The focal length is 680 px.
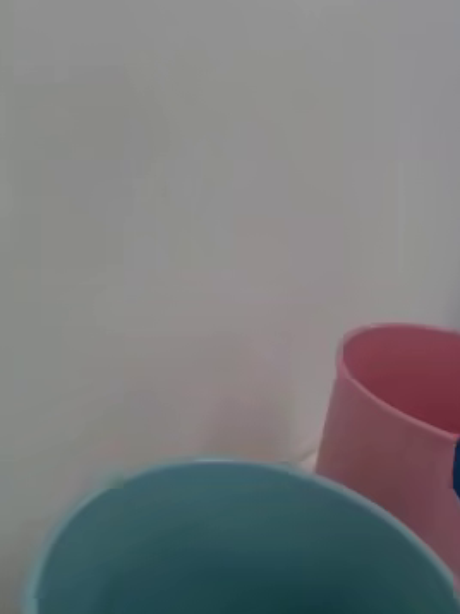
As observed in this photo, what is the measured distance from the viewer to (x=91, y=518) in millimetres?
285

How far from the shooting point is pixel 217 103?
1.409 ft

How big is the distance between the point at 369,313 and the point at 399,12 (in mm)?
295

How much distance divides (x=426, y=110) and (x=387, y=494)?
0.39m

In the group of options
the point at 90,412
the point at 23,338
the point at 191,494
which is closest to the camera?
the point at 191,494

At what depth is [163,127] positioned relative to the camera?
40.5 cm

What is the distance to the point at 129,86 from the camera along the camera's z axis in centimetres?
37.4

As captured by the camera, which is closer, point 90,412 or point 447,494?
point 447,494

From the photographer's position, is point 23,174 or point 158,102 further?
point 158,102

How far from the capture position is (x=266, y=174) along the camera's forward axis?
49.3 cm

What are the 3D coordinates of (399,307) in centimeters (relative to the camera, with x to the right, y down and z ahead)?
(18.6, 0.0, 75.4)

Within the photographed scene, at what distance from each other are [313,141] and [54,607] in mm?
379

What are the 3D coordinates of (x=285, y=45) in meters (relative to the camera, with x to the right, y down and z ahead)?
(0.038, -0.181, 0.457)

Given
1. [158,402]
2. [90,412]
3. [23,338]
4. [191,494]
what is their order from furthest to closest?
[158,402] > [90,412] > [23,338] > [191,494]

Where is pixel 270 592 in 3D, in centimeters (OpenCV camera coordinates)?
(2.0, 14.2, 34.3)

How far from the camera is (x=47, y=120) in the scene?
343mm

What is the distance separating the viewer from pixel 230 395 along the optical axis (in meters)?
0.57

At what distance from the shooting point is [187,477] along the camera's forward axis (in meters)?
0.32

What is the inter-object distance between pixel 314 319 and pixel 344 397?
0.19 metres

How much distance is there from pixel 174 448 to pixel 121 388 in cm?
9.7

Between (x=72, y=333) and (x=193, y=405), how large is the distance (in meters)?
0.15

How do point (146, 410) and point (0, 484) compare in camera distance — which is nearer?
point (0, 484)

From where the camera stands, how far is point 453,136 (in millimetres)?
701
